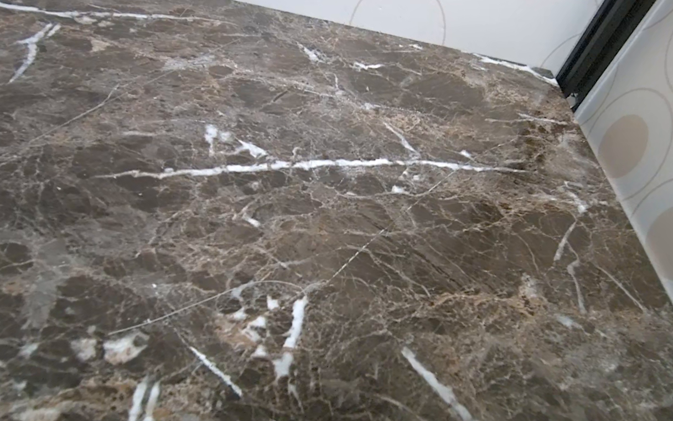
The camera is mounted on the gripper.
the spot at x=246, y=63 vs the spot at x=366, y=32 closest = spot at x=246, y=63
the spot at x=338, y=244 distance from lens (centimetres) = 20.9
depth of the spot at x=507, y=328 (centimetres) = 19.1
